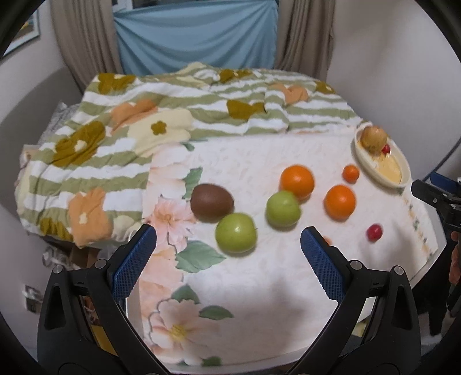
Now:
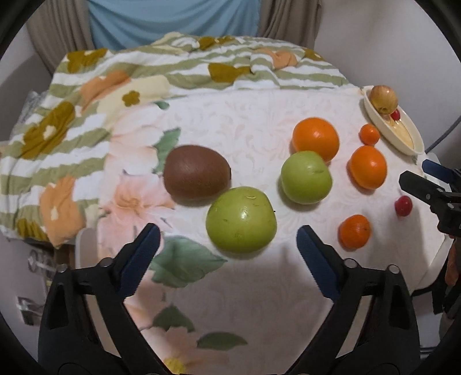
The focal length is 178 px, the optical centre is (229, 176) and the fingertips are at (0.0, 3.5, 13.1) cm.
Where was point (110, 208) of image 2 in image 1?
[150, 219]
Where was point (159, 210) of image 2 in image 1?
[185, 223]
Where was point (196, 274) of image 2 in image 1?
[205, 265]
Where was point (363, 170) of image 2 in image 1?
[334, 205]
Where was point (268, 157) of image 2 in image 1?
[261, 193]
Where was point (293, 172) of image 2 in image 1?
[272, 205]
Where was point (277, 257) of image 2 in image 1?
[259, 259]
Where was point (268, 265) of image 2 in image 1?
[252, 263]
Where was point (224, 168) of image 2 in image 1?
[229, 200]
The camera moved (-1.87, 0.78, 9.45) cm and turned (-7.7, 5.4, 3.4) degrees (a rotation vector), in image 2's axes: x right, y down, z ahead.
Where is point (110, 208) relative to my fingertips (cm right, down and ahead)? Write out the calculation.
In image 1: (150, 219)
Lens distortion: too large to triangulate
Depth by eye ≈ 15.9 cm
Right of the camera ≈ -12.9 cm
Down from the camera ≈ 3.4 cm
Offset = (right, down, depth) − fingertips = (-12.9, 3.4, 15.9) − (0.0, 3.5, 13.1) = (-12.9, -0.1, 2.8) cm
Would the fingertips close on that exact spot? no
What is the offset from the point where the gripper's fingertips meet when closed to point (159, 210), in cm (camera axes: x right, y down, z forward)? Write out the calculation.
In image 1: (185, 223)
Lens distortion: too large to triangulate
Depth by eye ≈ 16.5 cm
Right of the camera ≈ -7.0 cm
Down from the camera ≈ 3.3 cm
Offset = (right, down, depth) − fingertips = (-7.0, 3.3, 16.5) − (0.0, 3.5, 13.1) = (-7.0, -0.2, 3.4) cm
Would the fingertips close on that exact spot? no
